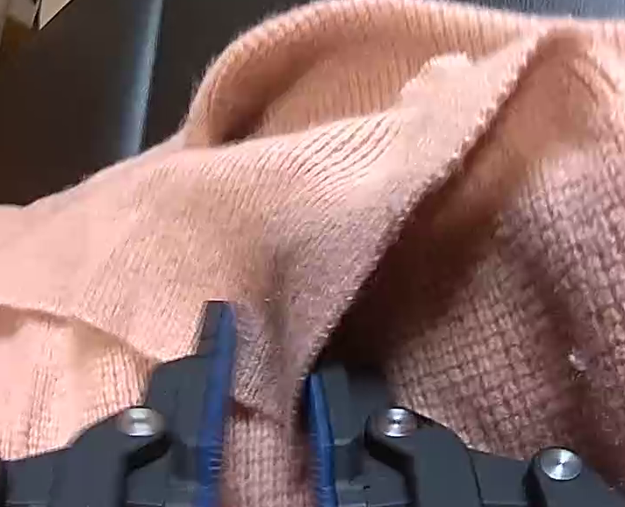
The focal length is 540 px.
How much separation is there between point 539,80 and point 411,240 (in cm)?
4.3

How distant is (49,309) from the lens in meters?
0.159

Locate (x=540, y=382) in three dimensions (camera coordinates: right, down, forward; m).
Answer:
(0.045, 0.026, 0.098)

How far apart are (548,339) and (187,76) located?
22.1 cm

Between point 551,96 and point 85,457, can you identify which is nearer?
point 85,457

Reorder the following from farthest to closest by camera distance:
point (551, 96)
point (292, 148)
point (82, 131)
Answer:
1. point (82, 131)
2. point (292, 148)
3. point (551, 96)

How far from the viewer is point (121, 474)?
0.075 meters

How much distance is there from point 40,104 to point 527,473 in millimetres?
419

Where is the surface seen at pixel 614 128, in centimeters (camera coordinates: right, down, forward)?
(5.5, -2.0, 8.5)

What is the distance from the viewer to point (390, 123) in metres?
0.123

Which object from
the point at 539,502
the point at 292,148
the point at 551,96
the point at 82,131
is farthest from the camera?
the point at 82,131

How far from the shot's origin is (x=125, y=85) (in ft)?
0.972

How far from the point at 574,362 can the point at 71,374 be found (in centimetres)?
13.5

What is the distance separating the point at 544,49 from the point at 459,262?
4.8cm

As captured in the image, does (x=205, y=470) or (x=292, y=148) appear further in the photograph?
(x=292, y=148)

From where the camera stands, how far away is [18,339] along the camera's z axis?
17.0 centimetres

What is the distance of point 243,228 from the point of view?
132 mm

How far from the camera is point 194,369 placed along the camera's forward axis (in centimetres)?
10.3

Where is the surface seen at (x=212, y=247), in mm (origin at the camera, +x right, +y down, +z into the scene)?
(-25, -1, 137)

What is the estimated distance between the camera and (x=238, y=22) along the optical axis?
0.804 feet

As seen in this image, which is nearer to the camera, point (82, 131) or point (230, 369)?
point (230, 369)

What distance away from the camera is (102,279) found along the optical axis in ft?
0.495

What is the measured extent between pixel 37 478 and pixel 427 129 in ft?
0.333
